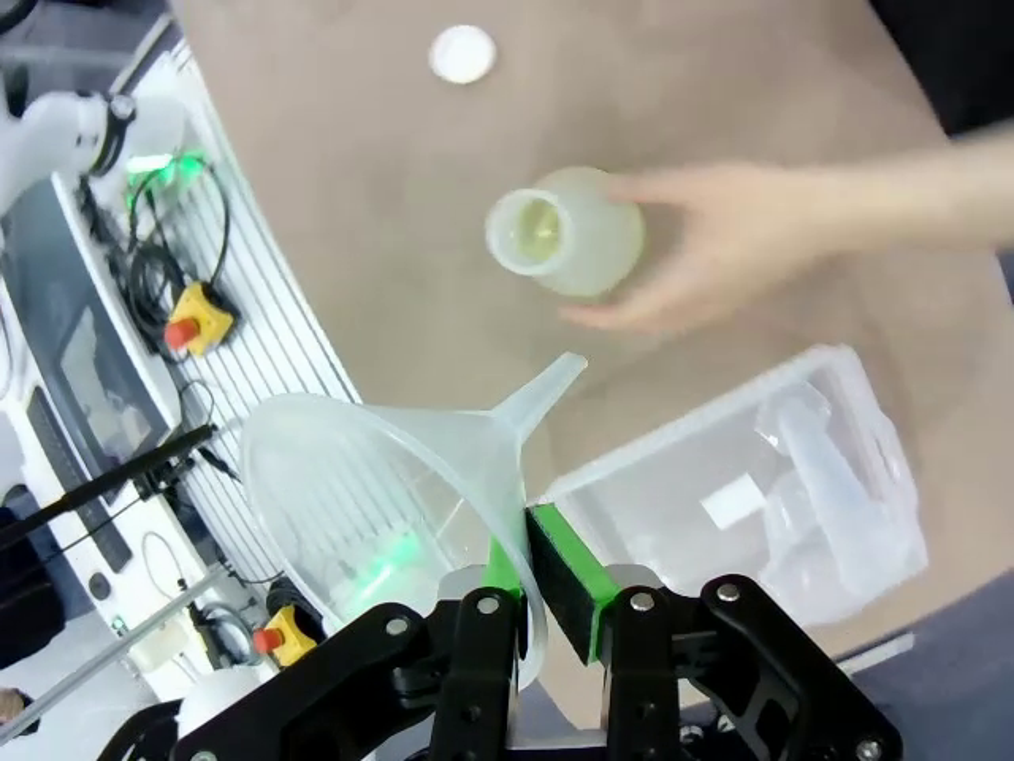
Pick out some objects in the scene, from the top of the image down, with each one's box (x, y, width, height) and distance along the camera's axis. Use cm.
1. white bottle cap: [429, 25, 67, 59], 43.8 cm
2. clear plastic bin: [545, 346, 382, 279], 46.3 cm

